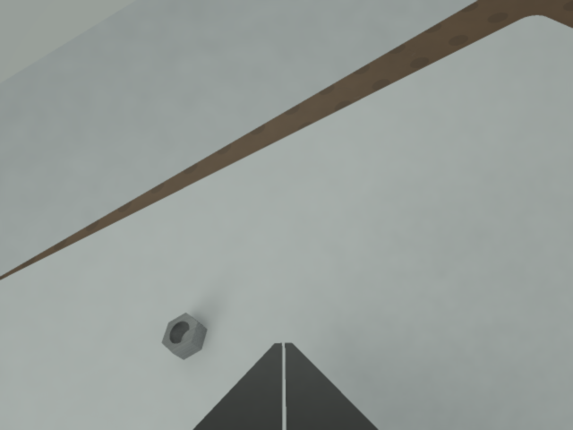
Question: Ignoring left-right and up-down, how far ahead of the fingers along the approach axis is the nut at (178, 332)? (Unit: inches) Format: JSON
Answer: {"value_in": 3.2}

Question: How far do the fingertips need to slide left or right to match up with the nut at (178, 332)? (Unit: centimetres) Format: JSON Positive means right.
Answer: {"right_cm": -5.7}

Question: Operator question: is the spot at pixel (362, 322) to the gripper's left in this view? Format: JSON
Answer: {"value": false}

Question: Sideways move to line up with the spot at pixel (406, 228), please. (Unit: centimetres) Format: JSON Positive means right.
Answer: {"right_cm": 6.4}

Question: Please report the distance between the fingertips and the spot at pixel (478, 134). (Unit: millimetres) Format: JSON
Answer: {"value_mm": 169}

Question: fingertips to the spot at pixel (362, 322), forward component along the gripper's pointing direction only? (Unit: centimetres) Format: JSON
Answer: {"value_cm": 4.8}

